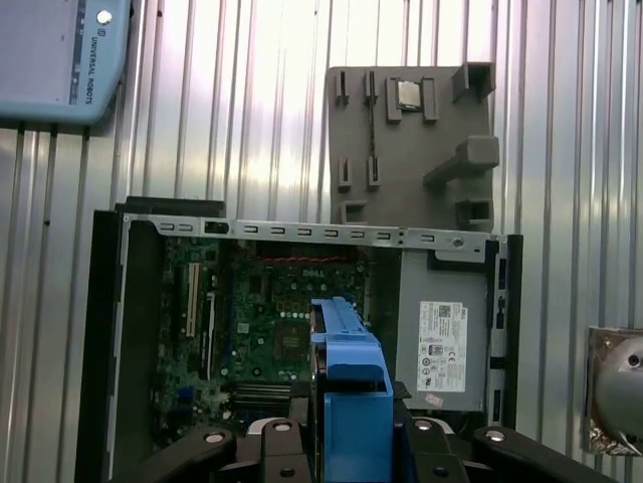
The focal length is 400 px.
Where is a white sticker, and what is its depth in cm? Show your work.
Position in the image: (443, 319)
Edge pixels: (440, 392), (444, 302)
Apparent size = √((444 - 440)² + (392 - 302)²) = 90 px
True size ≈ 7.8 cm
Depth = focal length · true size / apparent size = 400 · 7.8 / 90 = 34.7 cm
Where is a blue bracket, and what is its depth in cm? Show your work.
Position in the image: (358, 418)
Edge pixels: (324, 393), (390, 387)
Apparent size = √((390 - 324)² + (393 - 387)²) = 66 px
True size ≈ 2.1 cm
Depth = focal length · true size / apparent size = 400 · 2.1 / 66 = 12.7 cm
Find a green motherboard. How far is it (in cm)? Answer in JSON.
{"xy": [235, 297], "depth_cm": 48.0}
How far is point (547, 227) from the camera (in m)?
0.518
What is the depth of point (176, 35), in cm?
51.0
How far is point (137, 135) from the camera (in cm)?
50.3
